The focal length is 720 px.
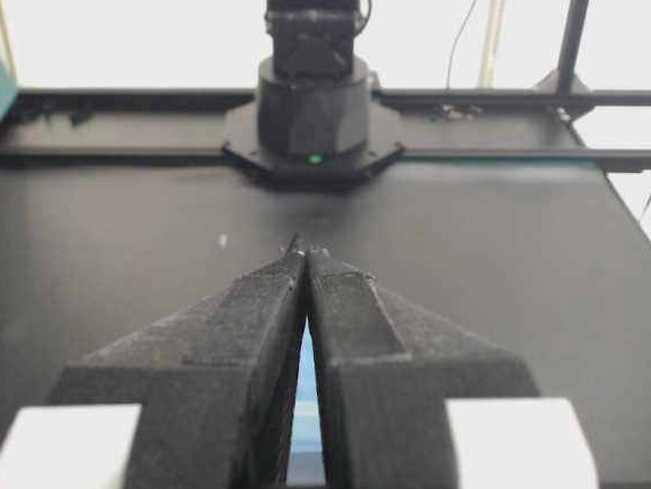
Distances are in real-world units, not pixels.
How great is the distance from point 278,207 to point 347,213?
0.065 m

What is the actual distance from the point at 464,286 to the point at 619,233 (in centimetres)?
17.6

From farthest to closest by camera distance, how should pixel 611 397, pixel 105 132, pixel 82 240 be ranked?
1. pixel 105 132
2. pixel 82 240
3. pixel 611 397

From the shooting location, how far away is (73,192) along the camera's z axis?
2.325 ft

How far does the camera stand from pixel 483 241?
25.19 inches

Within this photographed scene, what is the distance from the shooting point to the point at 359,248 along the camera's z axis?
0.627 m

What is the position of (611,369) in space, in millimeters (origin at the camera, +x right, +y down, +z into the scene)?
(197, 85, 498)

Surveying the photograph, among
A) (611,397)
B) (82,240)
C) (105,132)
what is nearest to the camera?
(611,397)

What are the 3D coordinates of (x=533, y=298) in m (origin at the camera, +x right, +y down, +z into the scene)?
(0.162, 0.042, 0.566)

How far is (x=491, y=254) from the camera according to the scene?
2.037 ft

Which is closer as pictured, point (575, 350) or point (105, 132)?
point (575, 350)

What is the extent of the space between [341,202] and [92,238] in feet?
0.758

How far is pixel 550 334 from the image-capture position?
0.528m

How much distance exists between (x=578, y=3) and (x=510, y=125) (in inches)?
6.57

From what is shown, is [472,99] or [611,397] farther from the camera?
[472,99]

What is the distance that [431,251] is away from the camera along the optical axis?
623mm

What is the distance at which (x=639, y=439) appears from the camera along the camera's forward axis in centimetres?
44.3

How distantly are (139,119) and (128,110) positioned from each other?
3.6cm

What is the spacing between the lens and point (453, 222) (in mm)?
668

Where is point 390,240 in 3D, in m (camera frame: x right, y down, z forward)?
(0.057, -0.004, 0.637)

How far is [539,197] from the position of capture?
2.333 ft

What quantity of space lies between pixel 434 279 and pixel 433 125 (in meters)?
0.327

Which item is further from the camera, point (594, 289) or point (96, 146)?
point (96, 146)
